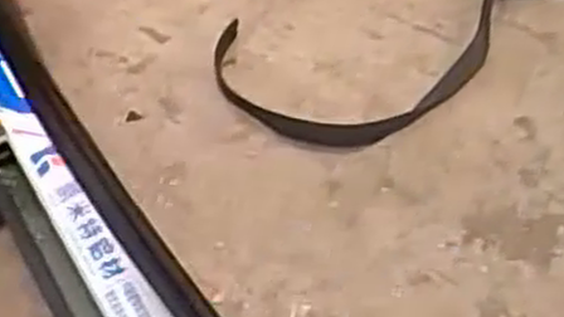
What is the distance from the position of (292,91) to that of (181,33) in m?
0.10

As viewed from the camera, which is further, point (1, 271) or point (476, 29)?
point (476, 29)

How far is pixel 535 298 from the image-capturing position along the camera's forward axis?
2.056ft

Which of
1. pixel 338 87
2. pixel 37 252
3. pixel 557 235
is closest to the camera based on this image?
pixel 37 252

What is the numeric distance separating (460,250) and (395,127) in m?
0.10

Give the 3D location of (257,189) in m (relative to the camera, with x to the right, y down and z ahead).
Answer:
(-0.017, 0.021, 0.664)

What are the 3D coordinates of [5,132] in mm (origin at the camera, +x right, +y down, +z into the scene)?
(-166, -15, 564)

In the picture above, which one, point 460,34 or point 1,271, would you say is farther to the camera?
point 460,34

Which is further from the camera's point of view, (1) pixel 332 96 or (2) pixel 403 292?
(1) pixel 332 96

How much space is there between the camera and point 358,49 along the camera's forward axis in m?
0.73

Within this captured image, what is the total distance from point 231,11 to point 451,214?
23.6 centimetres

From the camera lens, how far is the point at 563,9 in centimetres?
75.9

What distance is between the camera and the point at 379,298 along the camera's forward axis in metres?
0.62

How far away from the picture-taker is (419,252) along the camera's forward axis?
644mm

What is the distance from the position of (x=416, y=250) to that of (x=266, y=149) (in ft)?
0.41

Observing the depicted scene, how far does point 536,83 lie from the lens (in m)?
0.72

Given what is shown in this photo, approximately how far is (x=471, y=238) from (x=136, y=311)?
0.25 meters

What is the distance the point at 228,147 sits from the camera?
2.236 ft

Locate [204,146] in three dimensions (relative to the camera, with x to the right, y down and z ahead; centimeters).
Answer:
(-5.5, -0.9, 68.2)

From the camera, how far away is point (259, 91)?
71.2 cm

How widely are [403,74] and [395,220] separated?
0.12 metres

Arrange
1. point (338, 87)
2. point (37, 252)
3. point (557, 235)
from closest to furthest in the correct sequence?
point (37, 252), point (557, 235), point (338, 87)

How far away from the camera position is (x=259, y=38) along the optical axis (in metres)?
0.74
